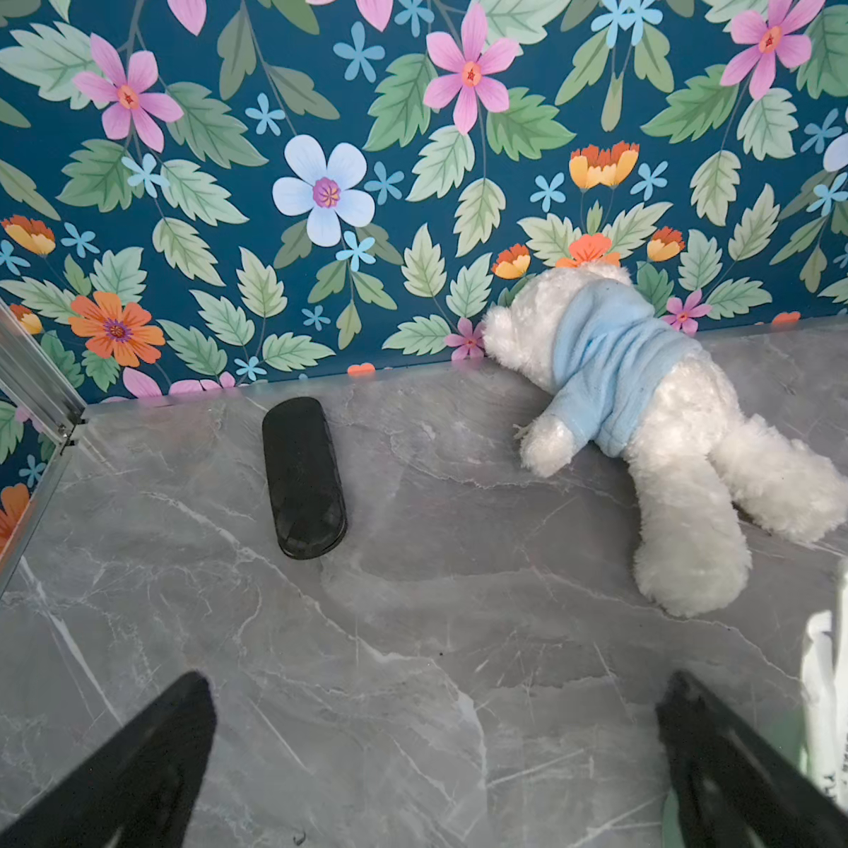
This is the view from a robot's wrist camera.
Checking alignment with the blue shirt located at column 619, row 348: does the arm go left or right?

Right

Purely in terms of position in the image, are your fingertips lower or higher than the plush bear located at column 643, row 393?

Lower

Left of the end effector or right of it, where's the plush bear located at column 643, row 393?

Right

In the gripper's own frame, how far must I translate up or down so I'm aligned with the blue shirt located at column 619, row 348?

2.9 cm down

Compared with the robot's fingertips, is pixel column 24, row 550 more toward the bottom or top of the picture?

Top

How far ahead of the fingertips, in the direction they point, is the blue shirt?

29.7 cm

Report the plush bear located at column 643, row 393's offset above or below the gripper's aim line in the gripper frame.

5.3 cm down

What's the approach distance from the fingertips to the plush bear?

26.8 cm

